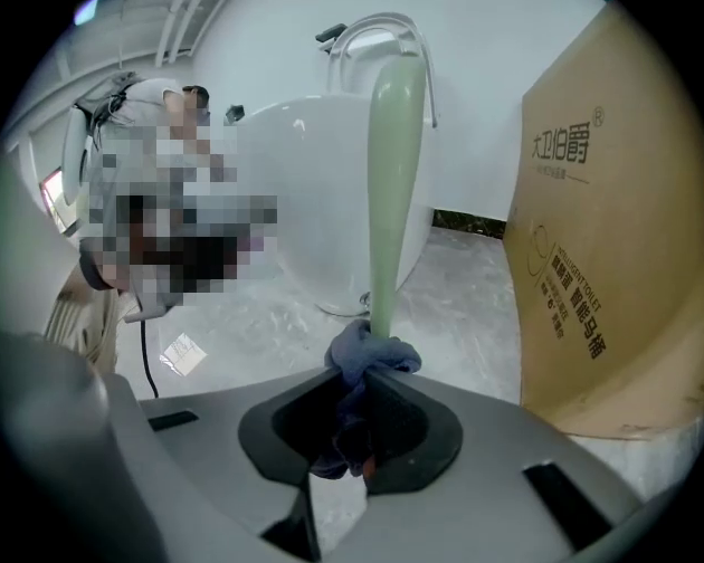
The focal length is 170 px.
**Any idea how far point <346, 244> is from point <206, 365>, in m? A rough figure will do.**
~0.49 metres

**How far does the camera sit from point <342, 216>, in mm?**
~242 millimetres

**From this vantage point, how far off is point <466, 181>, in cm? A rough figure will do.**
~60 centimetres

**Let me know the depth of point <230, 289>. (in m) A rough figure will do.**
~0.61 metres

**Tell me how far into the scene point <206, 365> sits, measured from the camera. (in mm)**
~346 millimetres

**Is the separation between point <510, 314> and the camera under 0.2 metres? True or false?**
False

